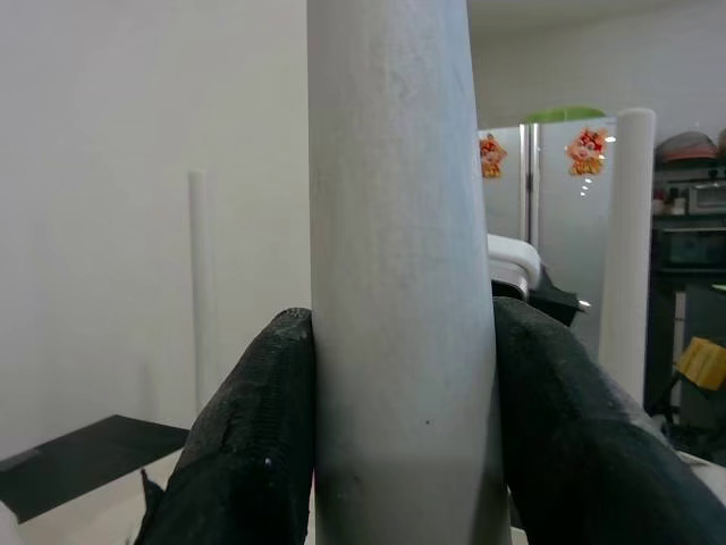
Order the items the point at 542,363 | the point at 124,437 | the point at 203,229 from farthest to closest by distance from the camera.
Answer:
the point at 124,437 > the point at 203,229 > the point at 542,363

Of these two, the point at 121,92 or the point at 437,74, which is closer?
the point at 437,74

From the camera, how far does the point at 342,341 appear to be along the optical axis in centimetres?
7.8

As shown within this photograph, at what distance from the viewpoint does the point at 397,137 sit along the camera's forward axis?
7.6 cm

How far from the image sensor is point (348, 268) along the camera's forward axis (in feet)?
0.256

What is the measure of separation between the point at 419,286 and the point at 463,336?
0.011 m

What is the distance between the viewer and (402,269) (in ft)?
0.247

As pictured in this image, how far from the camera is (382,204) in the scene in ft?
0.250

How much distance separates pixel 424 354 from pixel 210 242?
0.613 metres

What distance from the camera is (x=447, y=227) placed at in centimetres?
7.7

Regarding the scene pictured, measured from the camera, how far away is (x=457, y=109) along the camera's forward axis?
0.079 m

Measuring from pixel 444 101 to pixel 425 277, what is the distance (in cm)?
3.0

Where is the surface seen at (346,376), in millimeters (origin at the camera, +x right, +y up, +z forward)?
(-3, -17, 77)

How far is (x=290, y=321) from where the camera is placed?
0.084m

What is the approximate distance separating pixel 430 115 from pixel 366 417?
0.051 m

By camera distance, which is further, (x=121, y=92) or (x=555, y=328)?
(x=121, y=92)

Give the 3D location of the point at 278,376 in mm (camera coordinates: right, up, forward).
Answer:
(-13, -15, 71)

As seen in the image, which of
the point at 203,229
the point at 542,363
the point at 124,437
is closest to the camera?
the point at 542,363

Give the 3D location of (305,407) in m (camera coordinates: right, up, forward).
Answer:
(-0.010, -0.021, 0.075)

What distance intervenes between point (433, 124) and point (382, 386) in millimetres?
44

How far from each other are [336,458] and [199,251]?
1.968 feet

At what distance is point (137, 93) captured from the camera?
81.3 cm
